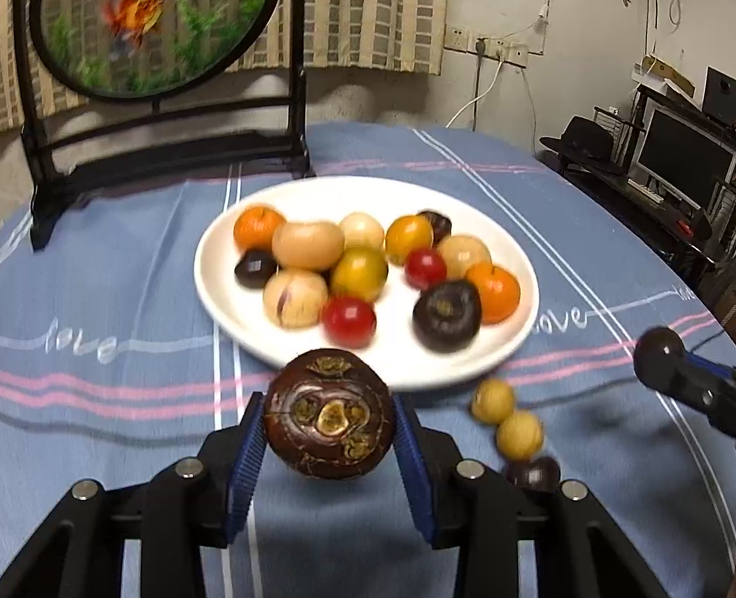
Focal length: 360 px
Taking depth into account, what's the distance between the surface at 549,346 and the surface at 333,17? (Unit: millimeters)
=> 973 mm.
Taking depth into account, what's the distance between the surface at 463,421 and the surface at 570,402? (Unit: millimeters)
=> 83 mm.
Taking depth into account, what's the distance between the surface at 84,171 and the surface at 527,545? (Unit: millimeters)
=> 559 mm.
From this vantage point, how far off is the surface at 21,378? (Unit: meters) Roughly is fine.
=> 0.16 m.
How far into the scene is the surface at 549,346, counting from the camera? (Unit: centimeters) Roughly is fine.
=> 25 cm.
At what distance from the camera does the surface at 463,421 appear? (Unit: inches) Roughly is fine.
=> 8 in.
